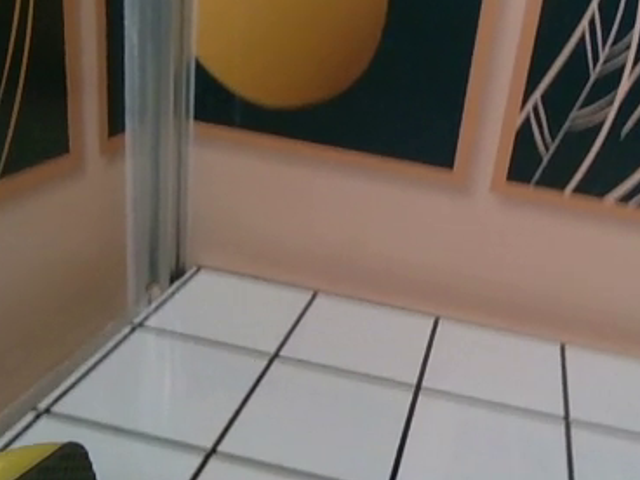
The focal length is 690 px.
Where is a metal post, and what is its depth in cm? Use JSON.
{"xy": [159, 49], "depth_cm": 50.9}
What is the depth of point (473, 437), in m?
0.42
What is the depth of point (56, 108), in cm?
43.9
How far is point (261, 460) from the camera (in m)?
0.38
